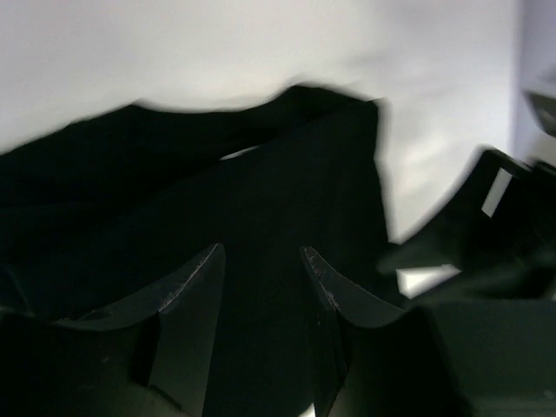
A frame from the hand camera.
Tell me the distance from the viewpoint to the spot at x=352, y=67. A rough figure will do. About 31 centimeters
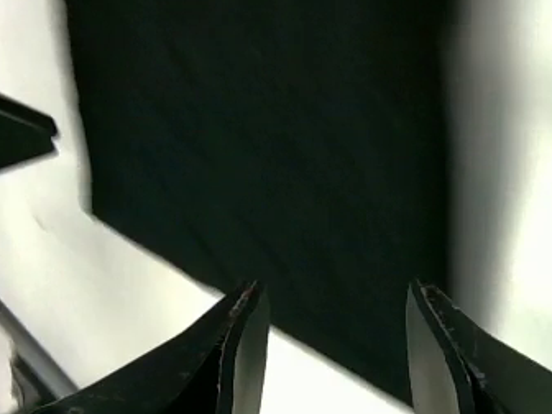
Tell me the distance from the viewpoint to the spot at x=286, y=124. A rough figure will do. About 25 centimeters
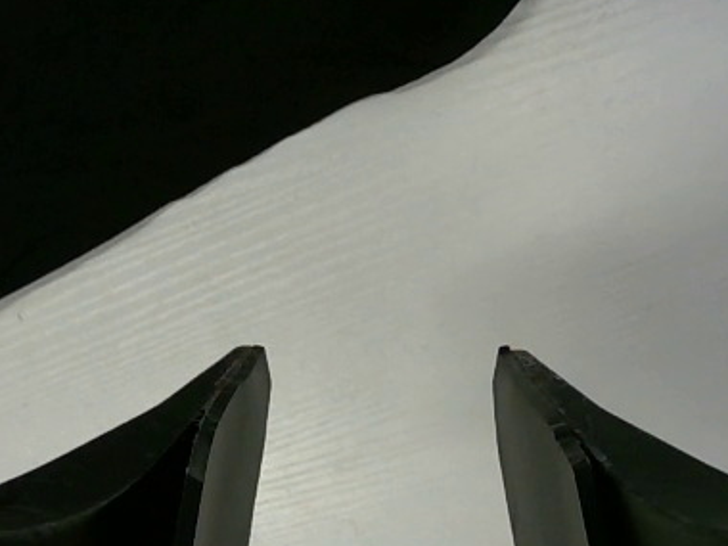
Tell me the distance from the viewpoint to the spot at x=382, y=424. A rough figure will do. About 28 centimeters
